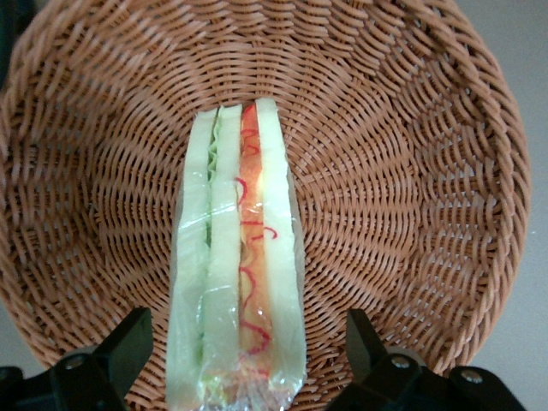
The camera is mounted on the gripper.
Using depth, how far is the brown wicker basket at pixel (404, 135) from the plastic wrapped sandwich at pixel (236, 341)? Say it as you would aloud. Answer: one hundred sixty-four millimetres
